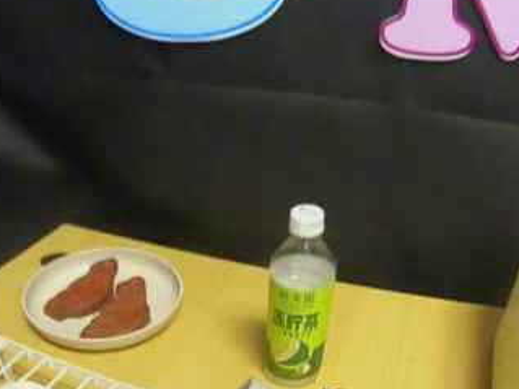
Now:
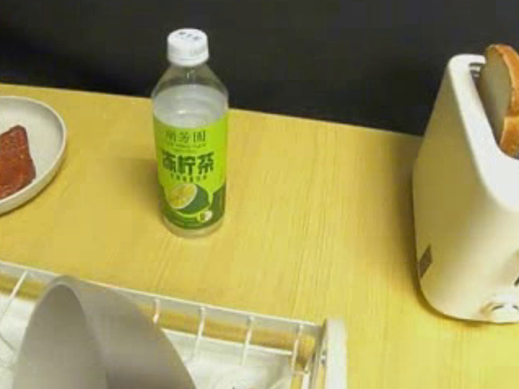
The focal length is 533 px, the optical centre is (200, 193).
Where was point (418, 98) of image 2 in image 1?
[502, 276]
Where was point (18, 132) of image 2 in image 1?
[138, 282]
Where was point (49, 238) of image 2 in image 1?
[156, 375]
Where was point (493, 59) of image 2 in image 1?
out of view
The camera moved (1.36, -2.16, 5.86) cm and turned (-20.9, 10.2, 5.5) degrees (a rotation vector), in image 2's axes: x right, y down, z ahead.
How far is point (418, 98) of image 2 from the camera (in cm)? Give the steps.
In image 1: (502, 276)
Lens distortion: too large to triangulate
Depth by eye ≈ 64.5 cm
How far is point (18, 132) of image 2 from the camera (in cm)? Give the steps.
In image 1: (138, 282)
Lens distortion: too large to triangulate
Depth by eye ≈ 57.4 cm
